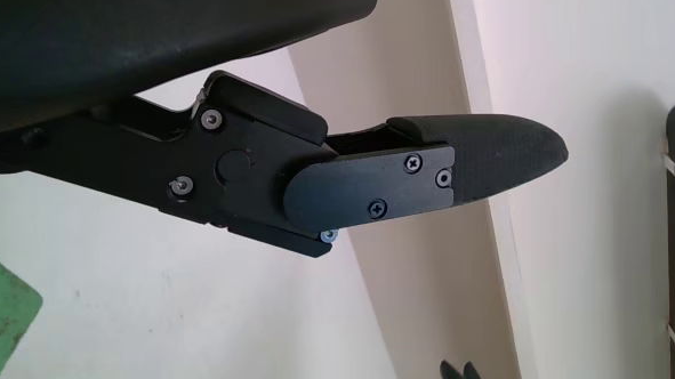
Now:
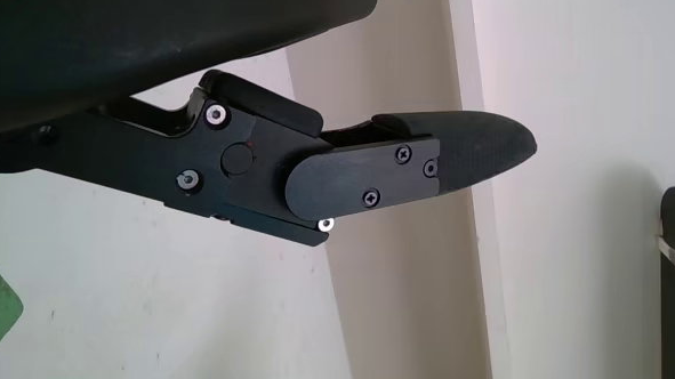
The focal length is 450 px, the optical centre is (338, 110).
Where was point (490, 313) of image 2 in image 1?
[502, 240]
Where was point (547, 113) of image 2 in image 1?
[545, 43]
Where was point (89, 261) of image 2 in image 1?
[103, 244]
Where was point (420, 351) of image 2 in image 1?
[439, 279]
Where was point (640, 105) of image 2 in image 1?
[641, 25]
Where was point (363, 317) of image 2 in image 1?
[383, 254]
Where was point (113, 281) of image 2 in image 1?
[129, 257]
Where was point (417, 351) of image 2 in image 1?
[436, 279]
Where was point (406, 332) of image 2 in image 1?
[424, 264]
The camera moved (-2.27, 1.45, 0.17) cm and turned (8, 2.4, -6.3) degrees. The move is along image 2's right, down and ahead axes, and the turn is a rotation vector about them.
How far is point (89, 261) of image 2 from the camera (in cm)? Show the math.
Match in image 1: (103, 244)
Lens distortion: small
Corrected for the turn = (103, 244) rotated by (-8, -2.4, 6.3) degrees = (48, 290)
Disparity in x = 48 - 89 = -41 px
Pixels from centre = 48 - 338 = -290 px
Depth = (focal length * move right - pixels from centre * move ahead) / disparity = (450 * (-2.27) - (-290) * 0.17) / (-41) = (-1021.5 - (-49.3)) / (-41) = -972.2 / (-41) = 23.7 cm
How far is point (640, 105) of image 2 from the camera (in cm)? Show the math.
Match in image 1: (641, 25)
Lens distortion: small
Corrected for the turn = (641, 25) rotated by (-8, -2.4, 6.3) degrees = (615, 121)
Disparity in x = 615 - 640 = -25 px
Pixels from centre = 615 - 338 = 277 px
Depth = (focal length * move right - pixels from centre * move ahead) / disparity = (450 * (-2.27) - 277 * 0.17) / (-25) = (-1021.5 - 47.09) / (-25) = -1068.59 / (-25) = 42.7 cm
